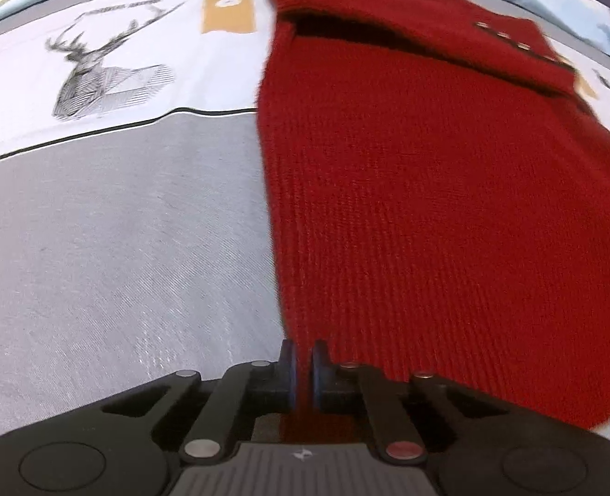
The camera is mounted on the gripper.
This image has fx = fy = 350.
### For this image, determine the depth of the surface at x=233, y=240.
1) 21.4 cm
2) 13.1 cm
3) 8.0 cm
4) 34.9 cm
1

